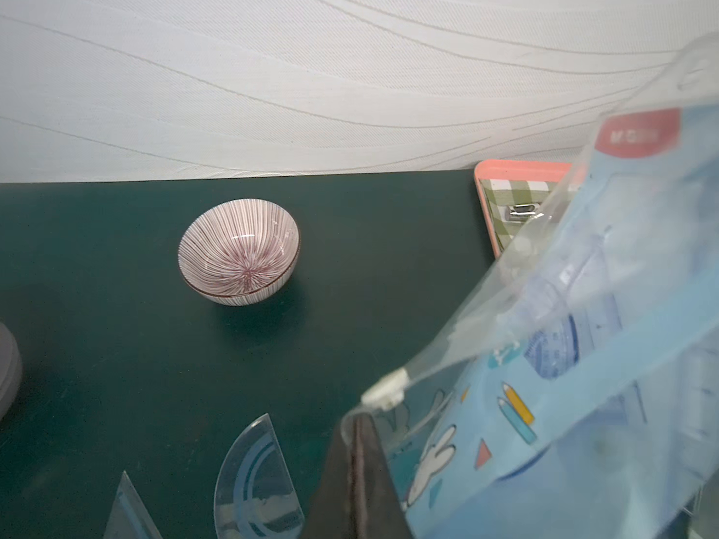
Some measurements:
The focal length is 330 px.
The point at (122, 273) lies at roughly 35 cm from the camera.
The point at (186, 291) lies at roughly 34 cm from the camera.
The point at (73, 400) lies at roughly 28 cm from the camera.
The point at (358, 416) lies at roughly 9 cm from the camera.
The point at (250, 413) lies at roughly 28 cm from the camera.
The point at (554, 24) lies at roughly 36 cm from the camera.
